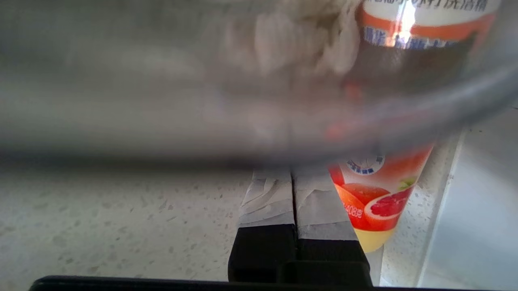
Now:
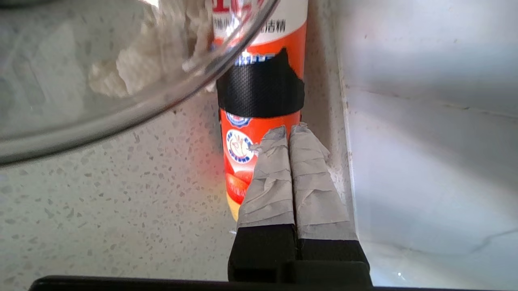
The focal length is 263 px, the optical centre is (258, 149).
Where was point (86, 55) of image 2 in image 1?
[219, 22]
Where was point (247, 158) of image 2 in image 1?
[370, 170]
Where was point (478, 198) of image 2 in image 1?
out of view
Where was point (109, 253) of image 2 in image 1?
[188, 252]
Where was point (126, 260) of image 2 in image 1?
[202, 261]
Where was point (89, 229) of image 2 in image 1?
[176, 224]
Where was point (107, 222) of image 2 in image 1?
[194, 219]
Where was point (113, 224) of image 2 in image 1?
[200, 221]
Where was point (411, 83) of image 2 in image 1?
out of view
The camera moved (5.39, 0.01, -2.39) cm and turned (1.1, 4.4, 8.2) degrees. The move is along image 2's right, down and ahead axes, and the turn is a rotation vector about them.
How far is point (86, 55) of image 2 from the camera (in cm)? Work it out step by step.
Match in image 1: (219, 22)
Lens distortion: small
With the camera's turn undone = (219, 22) rotated by (-1.1, -4.4, -8.2) degrees = (181, 34)
Shift in x = 181 - 86 = 95 px
Pixels from centre = 181 - 258 = -77 px
Depth = (focal length × move right - pixels from centre × move ahead) / shift = (263 × 5.39 - (-77) × (-2.39)) / 95 = (1417.57 - 184.03) / 95 = 1233.54 / 95 = 13.0 cm
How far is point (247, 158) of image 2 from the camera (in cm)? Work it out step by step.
Match in image 1: (370, 170)
Lens distortion: small
With the camera's turn undone = (370, 170) rotated by (-1.1, -4.4, -8.2) degrees = (349, 160)
Shift in x = 349 - 247 = 102 px
Pixels from centre = 349 - 258 = 91 px
Depth = (focal length × move right - pixels from centre × move ahead) / shift = (263 × 5.39 - 91 × (-2.39)) / 102 = (1417.57 - (-217.49)) / 102 = 1635.06 / 102 = 16.0 cm
